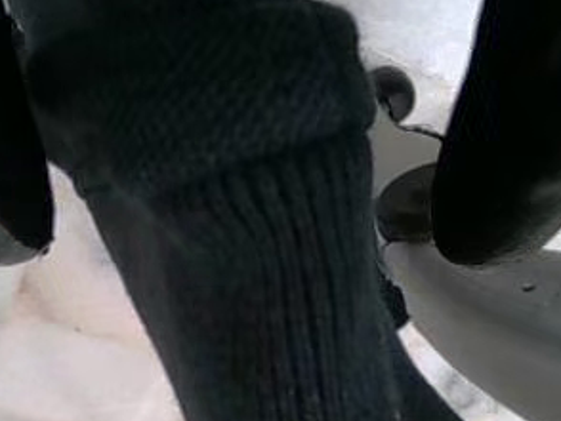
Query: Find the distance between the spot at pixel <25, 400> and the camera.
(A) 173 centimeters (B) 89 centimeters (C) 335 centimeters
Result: B
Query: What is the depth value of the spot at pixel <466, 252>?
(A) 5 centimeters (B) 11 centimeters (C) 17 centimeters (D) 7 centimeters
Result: B
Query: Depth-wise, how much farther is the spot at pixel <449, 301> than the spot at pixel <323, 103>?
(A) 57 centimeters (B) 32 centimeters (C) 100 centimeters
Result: B
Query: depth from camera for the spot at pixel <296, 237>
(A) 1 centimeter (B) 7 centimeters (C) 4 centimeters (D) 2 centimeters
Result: B
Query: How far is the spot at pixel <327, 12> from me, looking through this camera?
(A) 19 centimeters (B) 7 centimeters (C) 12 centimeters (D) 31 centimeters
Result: B
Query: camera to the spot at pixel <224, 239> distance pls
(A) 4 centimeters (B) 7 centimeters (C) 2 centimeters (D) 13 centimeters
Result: B
